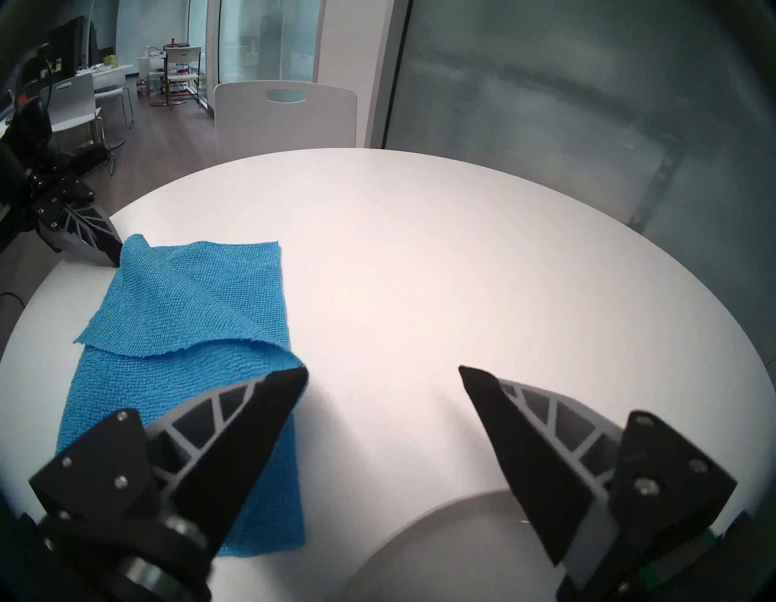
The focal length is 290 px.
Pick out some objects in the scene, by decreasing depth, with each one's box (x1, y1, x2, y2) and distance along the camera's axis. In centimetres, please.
white chair: [151, 47, 201, 110]; 311.3 cm
white chair: [214, 80, 357, 163]; 79.7 cm
white desk: [0, 149, 776, 602]; 27.9 cm
blue cloth: [57, 235, 304, 556]; 17.5 cm

